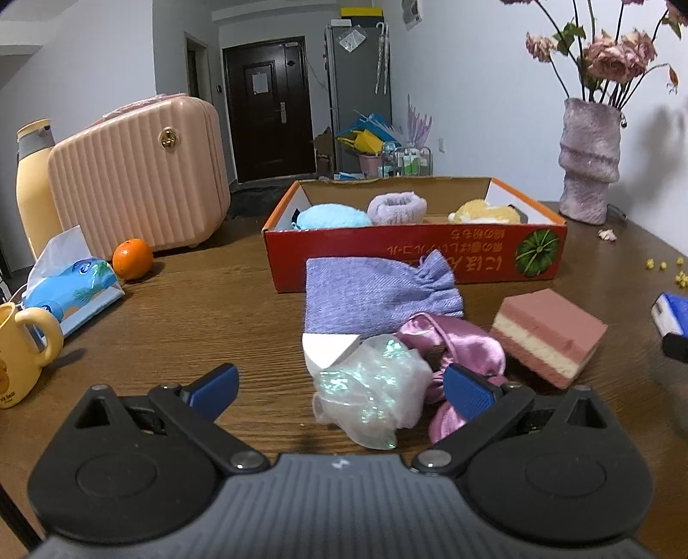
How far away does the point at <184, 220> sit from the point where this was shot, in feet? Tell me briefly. The point at <184, 220> appears at a camera distance of 1.4 ft.
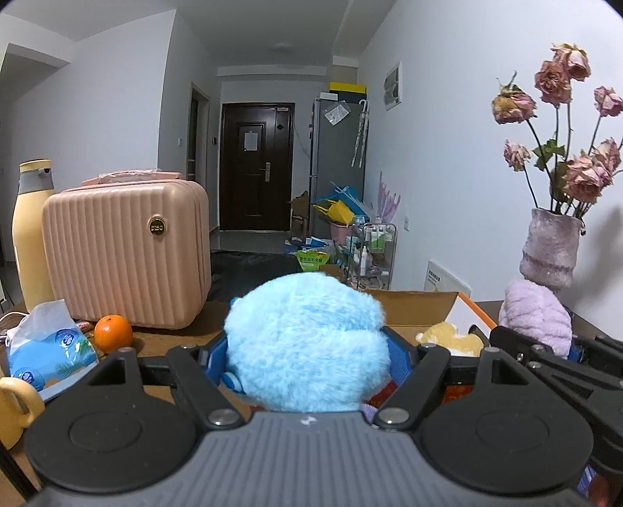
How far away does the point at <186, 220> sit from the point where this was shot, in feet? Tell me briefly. The point at <186, 220> appears at a camera distance of 1.3 ft.
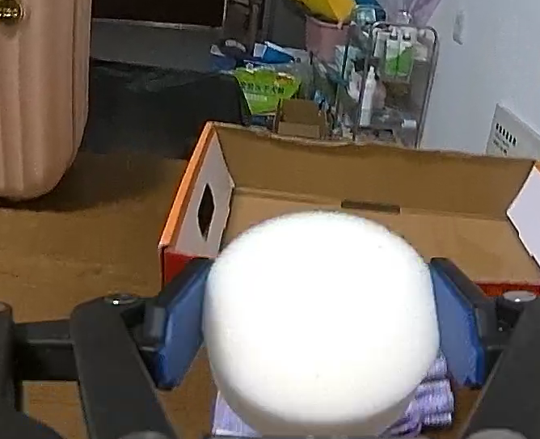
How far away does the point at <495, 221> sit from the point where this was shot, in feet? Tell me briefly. The point at <495, 221> appears at a camera distance of 1.9 ft.
